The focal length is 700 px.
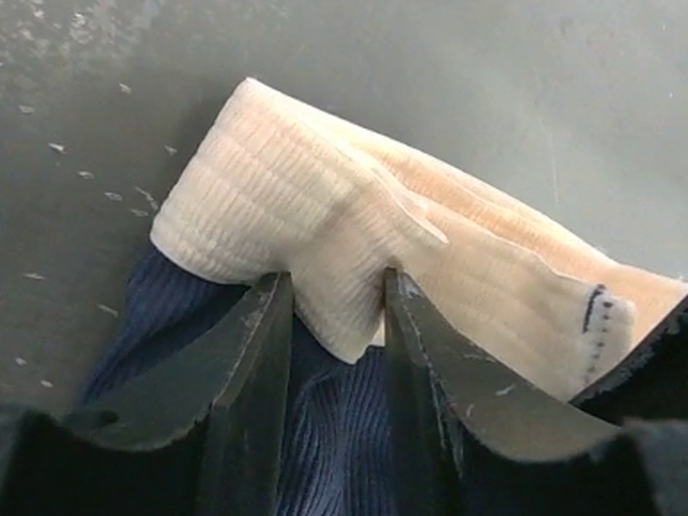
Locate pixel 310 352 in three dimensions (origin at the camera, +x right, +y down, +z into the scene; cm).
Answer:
(-0.8, 2.1, 15.6)

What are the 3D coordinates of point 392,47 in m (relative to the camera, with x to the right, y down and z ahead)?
(0.012, -0.052, 0.168)

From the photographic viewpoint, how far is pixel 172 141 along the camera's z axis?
13.7 centimetres

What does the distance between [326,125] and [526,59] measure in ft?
0.273

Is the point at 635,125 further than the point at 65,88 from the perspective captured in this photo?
Yes

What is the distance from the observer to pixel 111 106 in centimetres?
12.8

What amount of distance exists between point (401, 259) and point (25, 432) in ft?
0.381

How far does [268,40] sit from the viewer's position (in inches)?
5.79

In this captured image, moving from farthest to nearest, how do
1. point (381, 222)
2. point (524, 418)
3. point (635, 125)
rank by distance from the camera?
point (635, 125), point (381, 222), point (524, 418)

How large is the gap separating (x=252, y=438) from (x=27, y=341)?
0.057 metres

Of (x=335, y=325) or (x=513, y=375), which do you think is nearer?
(x=513, y=375)

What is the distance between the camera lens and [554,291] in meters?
0.138

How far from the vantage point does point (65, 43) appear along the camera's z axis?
0.400 ft

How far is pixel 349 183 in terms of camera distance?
5.52 inches

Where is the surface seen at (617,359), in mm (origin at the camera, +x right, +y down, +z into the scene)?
(50, 18, 130)

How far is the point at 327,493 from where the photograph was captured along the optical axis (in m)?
0.160

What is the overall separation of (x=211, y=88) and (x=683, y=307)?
9.5cm

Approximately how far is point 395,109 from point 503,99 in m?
0.041

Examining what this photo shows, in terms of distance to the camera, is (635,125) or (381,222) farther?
(635,125)

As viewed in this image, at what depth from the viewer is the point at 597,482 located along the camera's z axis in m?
0.036

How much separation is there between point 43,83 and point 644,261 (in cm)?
20.5

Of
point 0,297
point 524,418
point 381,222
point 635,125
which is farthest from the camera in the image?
point 635,125

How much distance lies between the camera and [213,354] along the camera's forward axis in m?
0.099
